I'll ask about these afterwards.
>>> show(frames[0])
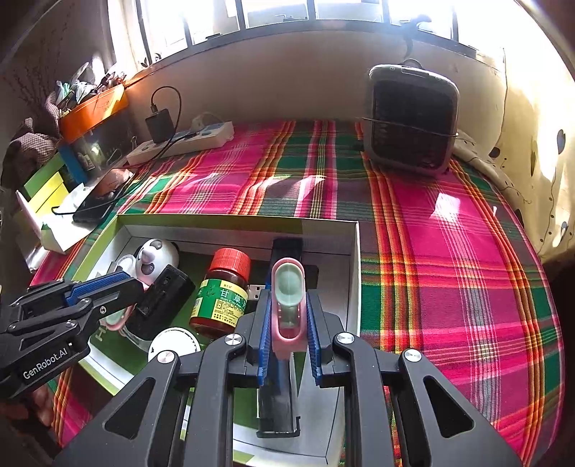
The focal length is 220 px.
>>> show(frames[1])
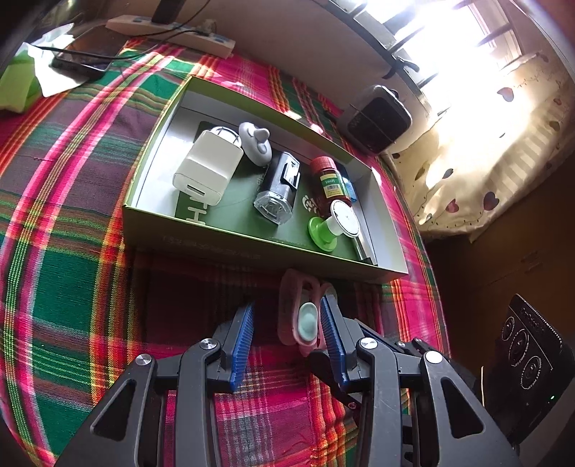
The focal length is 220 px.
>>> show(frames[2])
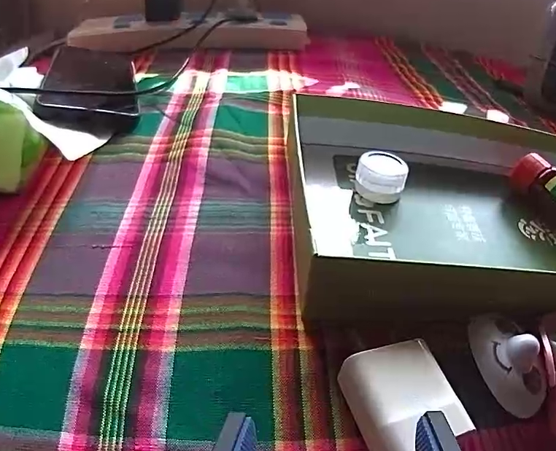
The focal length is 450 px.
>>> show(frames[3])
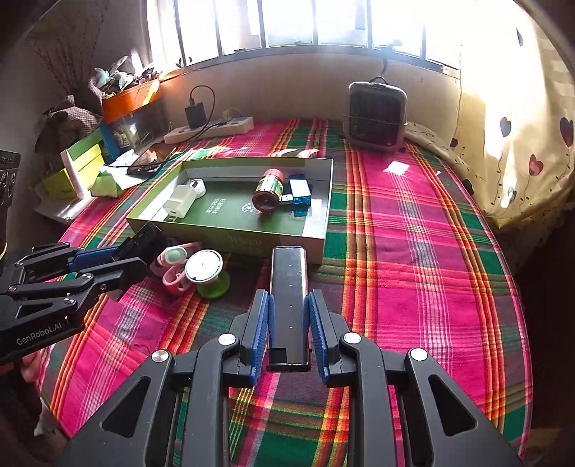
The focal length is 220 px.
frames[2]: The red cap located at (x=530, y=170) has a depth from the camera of 25.1 cm.
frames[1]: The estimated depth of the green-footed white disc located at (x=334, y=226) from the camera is 17.0 cm.
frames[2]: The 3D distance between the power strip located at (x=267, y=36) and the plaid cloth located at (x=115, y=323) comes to 36.8 cm.
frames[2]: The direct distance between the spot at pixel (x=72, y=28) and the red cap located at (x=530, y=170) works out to 59.3 cm.
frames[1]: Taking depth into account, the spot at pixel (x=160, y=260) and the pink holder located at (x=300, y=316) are 8.5 cm apart.
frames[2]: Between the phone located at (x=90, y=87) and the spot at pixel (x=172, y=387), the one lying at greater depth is the phone located at (x=90, y=87).
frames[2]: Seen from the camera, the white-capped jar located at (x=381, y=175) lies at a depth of 23.4 cm.
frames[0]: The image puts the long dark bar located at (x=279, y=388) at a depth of 9.9 cm.
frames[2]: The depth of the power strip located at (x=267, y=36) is 44.7 cm.
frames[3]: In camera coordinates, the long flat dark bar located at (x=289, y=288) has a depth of 12.4 cm.
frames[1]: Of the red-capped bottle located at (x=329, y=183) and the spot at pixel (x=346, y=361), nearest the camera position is the spot at pixel (x=346, y=361).
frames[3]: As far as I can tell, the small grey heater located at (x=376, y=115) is 32.8 cm from the camera.
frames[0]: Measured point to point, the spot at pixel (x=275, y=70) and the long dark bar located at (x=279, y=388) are 47.9 cm apart.
